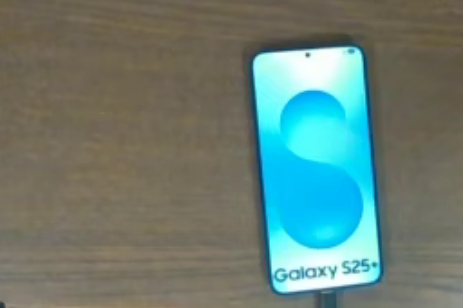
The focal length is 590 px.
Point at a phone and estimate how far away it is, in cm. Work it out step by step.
Location: (310, 80)
Endpoints: (307, 49), (326, 289)
Apparent span = √((326 − 307)² + (289 − 49)²) = 241 px
True span ≈ 15.8 cm
Depth = focal length × true span ÷ apparent span = 590 × 15.8 ÷ 241 = 38.7 cm
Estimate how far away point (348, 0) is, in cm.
39.2
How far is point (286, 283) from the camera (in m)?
0.384
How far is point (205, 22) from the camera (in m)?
0.380
